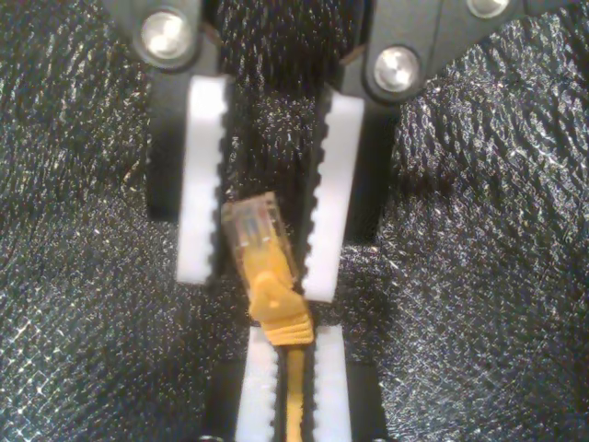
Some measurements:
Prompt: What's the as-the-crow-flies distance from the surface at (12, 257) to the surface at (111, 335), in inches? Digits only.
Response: 3.3

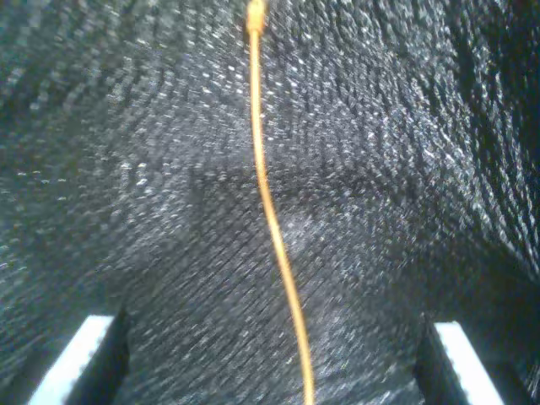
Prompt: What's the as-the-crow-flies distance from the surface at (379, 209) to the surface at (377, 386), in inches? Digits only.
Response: 5.1

